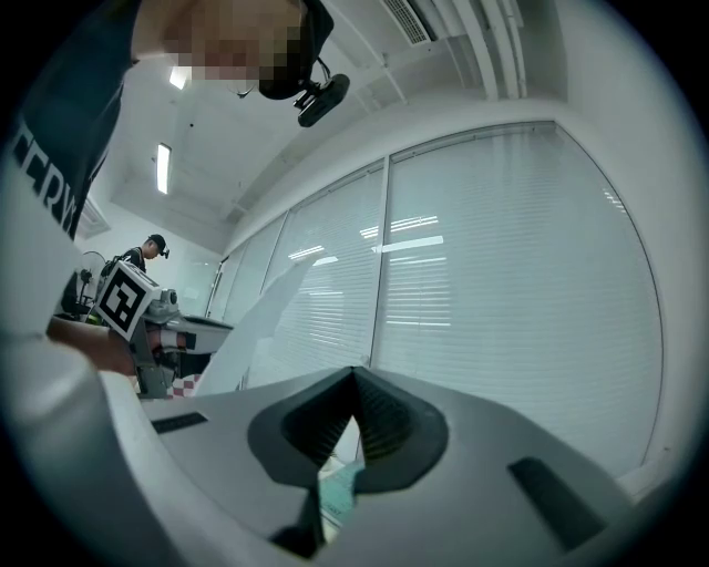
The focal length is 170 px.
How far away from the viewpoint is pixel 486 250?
1.555ft

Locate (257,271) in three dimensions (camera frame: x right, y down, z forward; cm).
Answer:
(-95.3, -10.6, 149.0)

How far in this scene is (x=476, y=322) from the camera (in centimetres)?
43.3

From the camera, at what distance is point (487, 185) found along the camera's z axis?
524 millimetres

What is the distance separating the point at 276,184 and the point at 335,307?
2571mm

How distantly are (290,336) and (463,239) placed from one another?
951 millimetres

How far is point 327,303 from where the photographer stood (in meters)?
0.81

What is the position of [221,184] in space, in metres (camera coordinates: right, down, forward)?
(-2.397, -1.755, 2.246)

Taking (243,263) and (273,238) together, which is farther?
(243,263)

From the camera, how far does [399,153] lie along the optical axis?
87.0 cm

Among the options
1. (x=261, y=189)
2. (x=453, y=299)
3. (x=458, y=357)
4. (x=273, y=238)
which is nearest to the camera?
(x=458, y=357)

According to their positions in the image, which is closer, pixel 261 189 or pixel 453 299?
pixel 453 299

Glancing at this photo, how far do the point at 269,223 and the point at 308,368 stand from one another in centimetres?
169.5

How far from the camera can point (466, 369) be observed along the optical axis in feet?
1.33

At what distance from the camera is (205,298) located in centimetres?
289.7

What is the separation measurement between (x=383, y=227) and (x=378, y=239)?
66 millimetres

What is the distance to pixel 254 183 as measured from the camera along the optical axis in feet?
7.67

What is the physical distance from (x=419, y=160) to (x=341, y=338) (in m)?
1.02

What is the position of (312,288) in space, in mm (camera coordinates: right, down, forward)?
(-237, 32, 910)

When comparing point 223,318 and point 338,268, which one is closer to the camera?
point 338,268

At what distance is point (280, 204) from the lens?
1.74 m

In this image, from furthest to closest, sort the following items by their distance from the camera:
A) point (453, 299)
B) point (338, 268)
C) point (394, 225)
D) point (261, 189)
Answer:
point (261, 189) → point (338, 268) → point (394, 225) → point (453, 299)

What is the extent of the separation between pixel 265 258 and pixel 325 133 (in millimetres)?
1659
